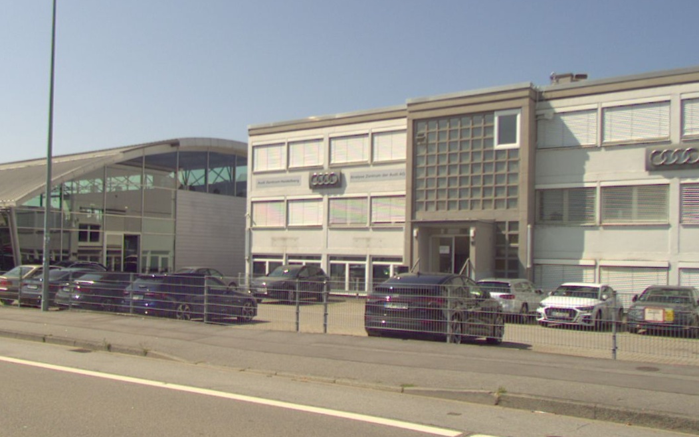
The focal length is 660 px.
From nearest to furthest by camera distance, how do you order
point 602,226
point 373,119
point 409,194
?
point 602,226 < point 409,194 < point 373,119

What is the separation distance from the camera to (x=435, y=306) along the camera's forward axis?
13.4m

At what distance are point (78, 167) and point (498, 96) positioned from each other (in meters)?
23.3

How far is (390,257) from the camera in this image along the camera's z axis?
32.3 metres

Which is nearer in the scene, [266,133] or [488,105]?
[488,105]

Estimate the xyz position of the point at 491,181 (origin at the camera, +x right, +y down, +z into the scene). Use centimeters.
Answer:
(697, -177, 3531)

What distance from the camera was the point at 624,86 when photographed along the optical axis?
27827 millimetres

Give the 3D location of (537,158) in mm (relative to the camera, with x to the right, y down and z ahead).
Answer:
(7567, -2375, 29229)

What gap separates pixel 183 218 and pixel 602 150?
26166 mm

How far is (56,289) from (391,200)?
728 inches

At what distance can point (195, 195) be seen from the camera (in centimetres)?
4487

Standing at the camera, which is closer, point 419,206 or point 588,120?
point 588,120

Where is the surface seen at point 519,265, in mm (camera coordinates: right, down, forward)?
(8166, 2302, 34594)

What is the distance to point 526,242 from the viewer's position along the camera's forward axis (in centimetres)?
2821

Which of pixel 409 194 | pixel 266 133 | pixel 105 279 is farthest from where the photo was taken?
pixel 266 133

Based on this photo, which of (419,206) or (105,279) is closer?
(105,279)

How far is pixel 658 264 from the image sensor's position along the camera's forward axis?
2686cm

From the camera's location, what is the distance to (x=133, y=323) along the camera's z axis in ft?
49.0

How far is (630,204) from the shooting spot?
27.5 meters

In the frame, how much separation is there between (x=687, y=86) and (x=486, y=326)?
1945 cm

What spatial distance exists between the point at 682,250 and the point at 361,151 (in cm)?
1395

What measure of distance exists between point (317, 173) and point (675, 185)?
1560cm

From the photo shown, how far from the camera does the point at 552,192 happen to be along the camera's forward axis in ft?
95.2
